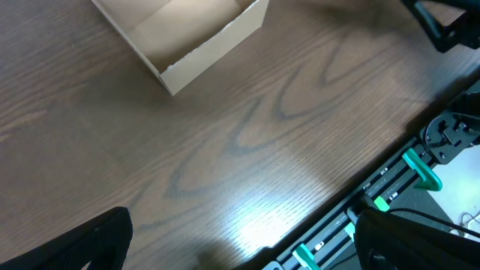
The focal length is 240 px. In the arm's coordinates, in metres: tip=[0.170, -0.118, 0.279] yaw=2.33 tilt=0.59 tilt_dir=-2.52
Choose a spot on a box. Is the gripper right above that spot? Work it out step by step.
Box: at (181, 33)
Going straight down, the gripper lands at: (223, 181)
Offset right in the picture ≈ -0.076 m
Offset up in the picture ≈ 0.240 m
Picture right, in the arm's axes = (cos(yaw), sin(yaw)) = (cos(2.33), sin(2.33)) = (-0.688, 0.725)
Picture up, in the arm's axes = (-sin(yaw), cos(yaw)) = (-0.725, -0.688)
Move = offset right · picture right + offset up · picture up = -0.076 · (-0.688, 0.725) + 0.240 · (-0.725, -0.688) = (-0.122, -0.220) m
Goal = tip + move = (0.170, -0.118) + (-0.122, -0.220) = (0.048, -0.338) m
Length of the move = √((-0.122)² + (-0.220)²) = 0.252 m
Lined up (within 0.02 m)? 0.252 ≥ 0.02, so no
